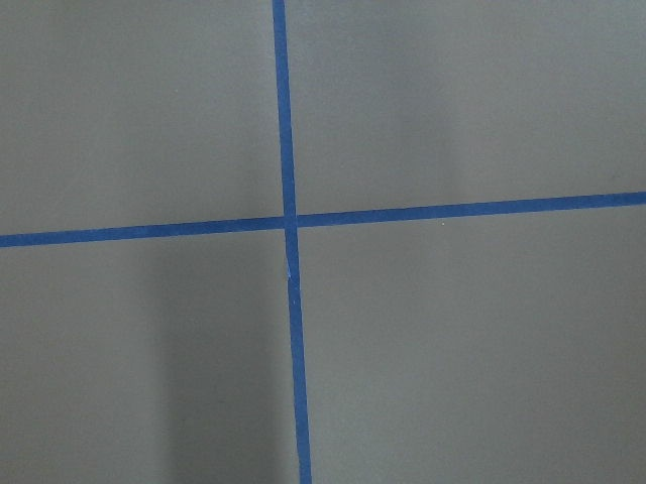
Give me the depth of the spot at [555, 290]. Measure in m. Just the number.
0.365

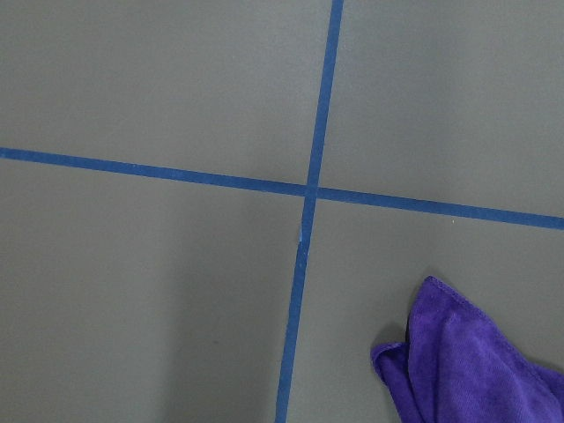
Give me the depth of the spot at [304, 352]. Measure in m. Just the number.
0.341

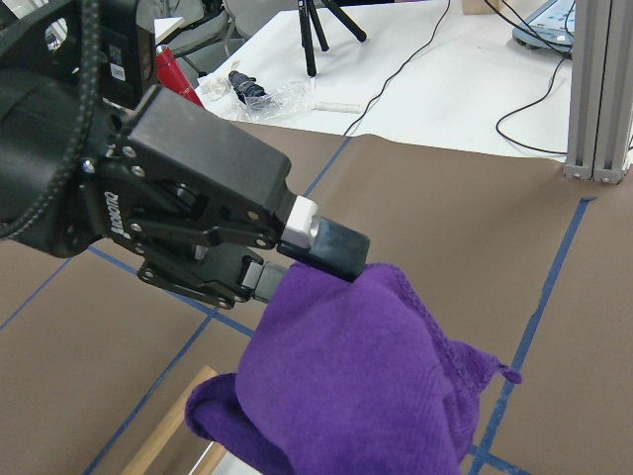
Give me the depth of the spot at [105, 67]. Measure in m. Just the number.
0.232

